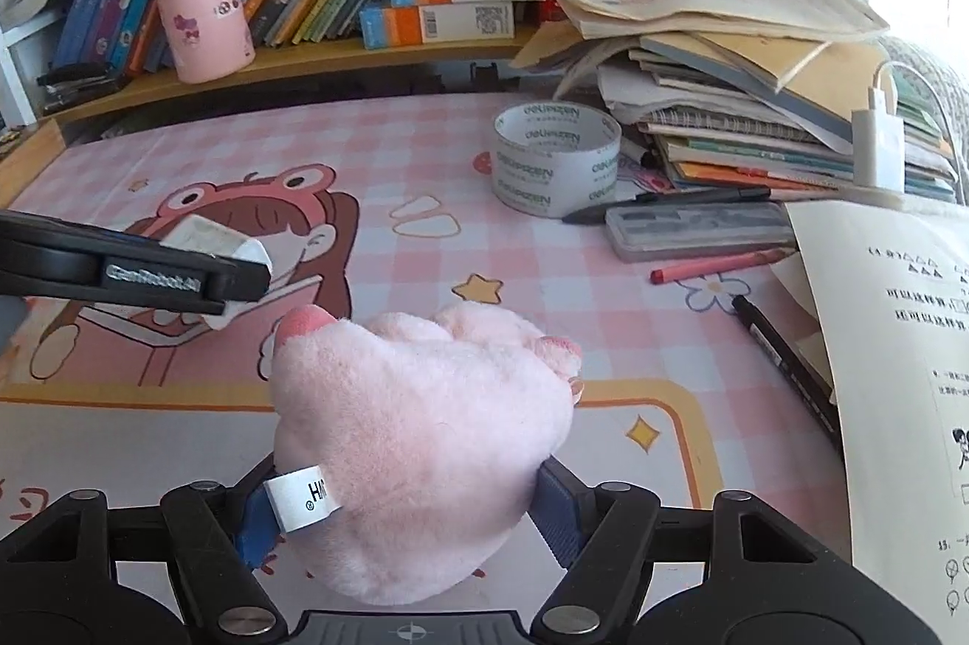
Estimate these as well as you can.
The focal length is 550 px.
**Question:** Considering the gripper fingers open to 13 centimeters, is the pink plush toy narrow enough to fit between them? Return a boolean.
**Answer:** true

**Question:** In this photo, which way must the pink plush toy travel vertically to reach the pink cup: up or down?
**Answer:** up

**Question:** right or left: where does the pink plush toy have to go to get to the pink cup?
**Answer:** left

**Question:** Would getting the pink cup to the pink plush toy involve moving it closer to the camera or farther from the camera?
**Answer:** closer

